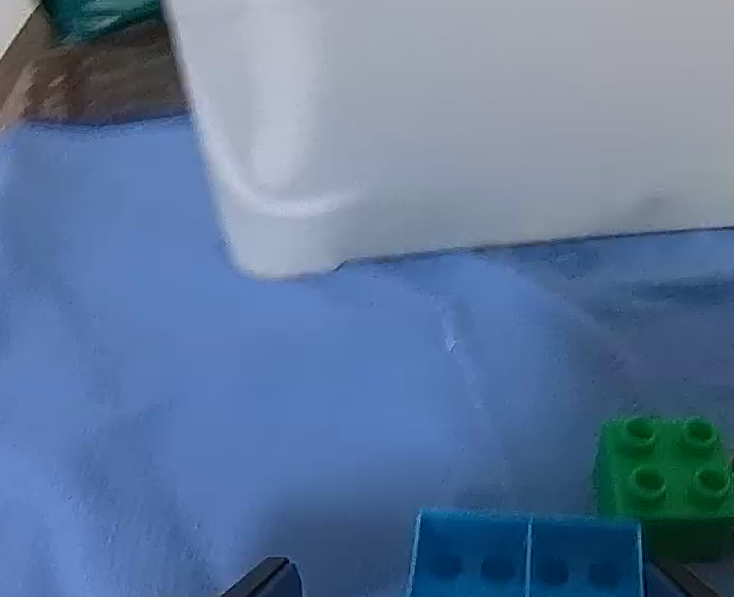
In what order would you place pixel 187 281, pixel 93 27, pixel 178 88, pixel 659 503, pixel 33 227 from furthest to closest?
pixel 93 27 → pixel 178 88 → pixel 33 227 → pixel 187 281 → pixel 659 503

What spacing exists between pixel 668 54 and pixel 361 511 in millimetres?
160

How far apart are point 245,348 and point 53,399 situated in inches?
2.46

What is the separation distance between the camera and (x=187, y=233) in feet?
0.933

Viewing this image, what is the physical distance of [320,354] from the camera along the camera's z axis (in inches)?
8.98

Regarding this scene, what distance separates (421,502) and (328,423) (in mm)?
37

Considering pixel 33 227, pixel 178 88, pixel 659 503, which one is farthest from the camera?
pixel 178 88

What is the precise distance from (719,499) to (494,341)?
0.289 ft

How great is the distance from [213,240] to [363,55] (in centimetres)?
10.2

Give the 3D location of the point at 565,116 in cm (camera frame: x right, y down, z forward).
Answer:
(6.0, -5.7, 22.5)

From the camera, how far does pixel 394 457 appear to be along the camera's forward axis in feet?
0.642

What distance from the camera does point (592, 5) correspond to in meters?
0.199

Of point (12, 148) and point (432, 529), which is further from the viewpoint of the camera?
point (12, 148)

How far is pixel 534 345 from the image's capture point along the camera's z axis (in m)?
0.223

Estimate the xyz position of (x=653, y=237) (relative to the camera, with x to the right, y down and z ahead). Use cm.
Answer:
(10.2, -2.4, 26.2)

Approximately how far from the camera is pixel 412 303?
0.789 feet

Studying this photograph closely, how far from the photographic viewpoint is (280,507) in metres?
0.185

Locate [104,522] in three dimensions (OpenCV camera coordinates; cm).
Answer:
(-6.9, 5.5, 18.3)

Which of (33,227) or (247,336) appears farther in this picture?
(33,227)

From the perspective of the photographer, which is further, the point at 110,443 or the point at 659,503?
the point at 110,443

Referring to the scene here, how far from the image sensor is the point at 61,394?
0.221 metres

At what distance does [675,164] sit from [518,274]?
2.62 inches

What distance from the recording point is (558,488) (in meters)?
0.184
